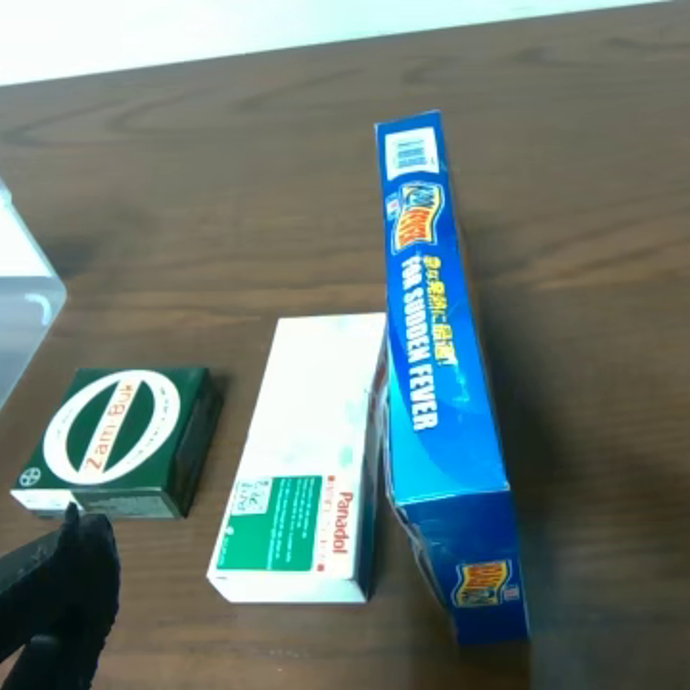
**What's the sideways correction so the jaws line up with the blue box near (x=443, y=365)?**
Right 0.4 cm

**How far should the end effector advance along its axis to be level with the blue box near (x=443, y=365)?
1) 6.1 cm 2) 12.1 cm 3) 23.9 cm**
1

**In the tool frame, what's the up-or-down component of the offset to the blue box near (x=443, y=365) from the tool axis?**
Up 0.4 cm

